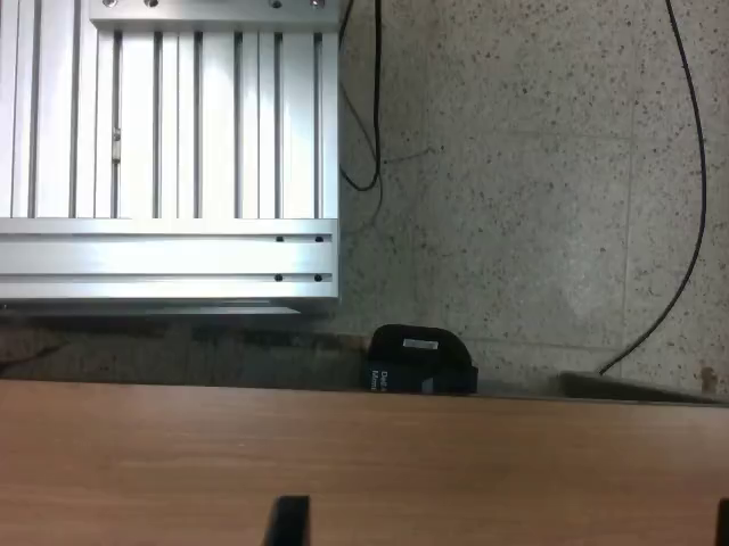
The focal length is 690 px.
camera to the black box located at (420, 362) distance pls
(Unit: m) It's about 0.876 m away.
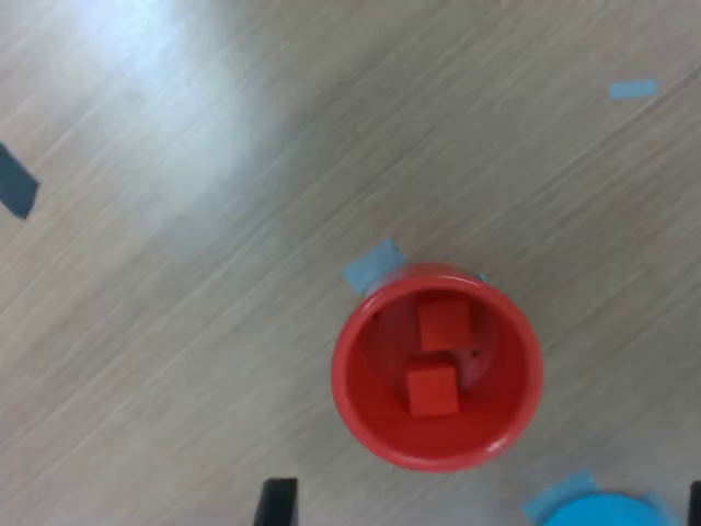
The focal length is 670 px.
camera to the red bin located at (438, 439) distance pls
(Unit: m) It's about 0.336 m away.
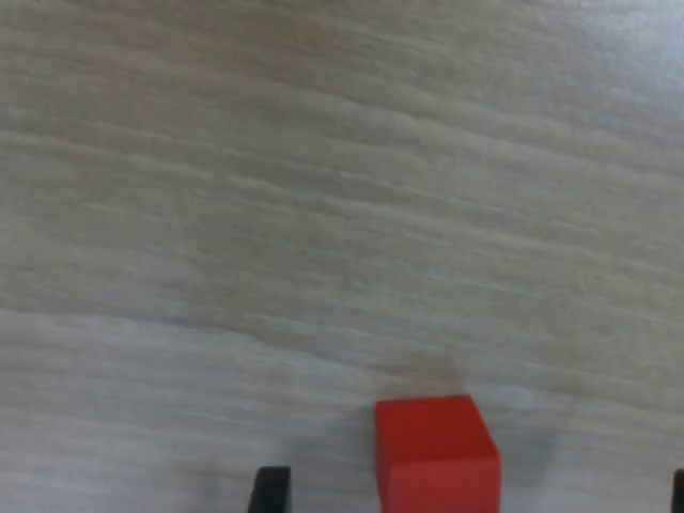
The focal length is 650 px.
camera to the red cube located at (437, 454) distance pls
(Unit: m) It's about 0.143 m away.
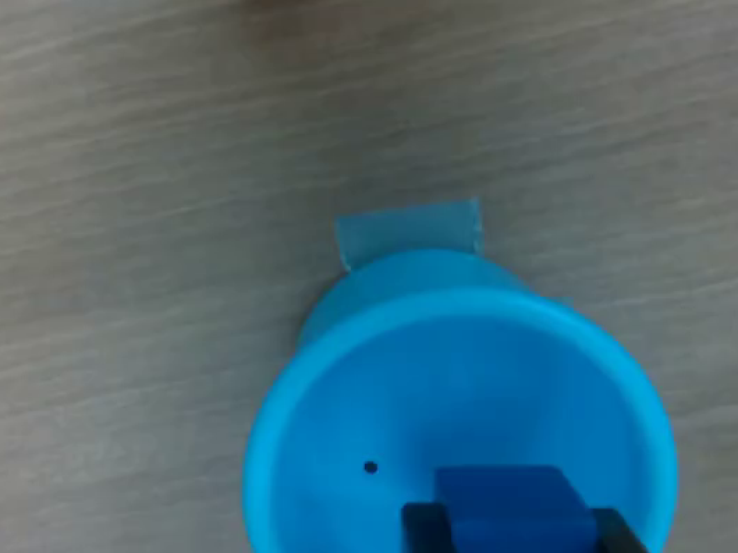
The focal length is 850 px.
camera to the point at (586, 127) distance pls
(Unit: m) It's about 0.252 m away.
